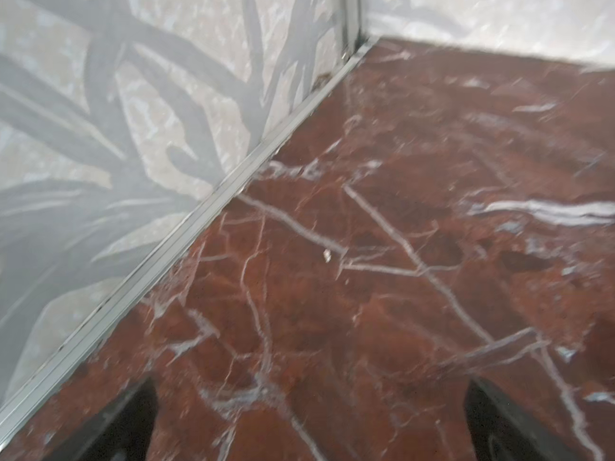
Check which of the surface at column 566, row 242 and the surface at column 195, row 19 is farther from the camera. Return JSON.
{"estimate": "surface at column 195, row 19"}
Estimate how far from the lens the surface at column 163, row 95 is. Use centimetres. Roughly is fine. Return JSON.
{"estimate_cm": 27}
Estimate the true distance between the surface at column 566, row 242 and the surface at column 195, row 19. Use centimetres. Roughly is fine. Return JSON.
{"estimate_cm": 32}
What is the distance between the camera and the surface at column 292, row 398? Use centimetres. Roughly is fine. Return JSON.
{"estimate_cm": 17}
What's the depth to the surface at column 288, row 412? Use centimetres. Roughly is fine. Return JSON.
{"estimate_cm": 17}
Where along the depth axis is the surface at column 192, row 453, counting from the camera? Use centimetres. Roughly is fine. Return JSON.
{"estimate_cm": 17}
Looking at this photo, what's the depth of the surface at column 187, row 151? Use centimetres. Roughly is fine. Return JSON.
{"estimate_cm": 30}
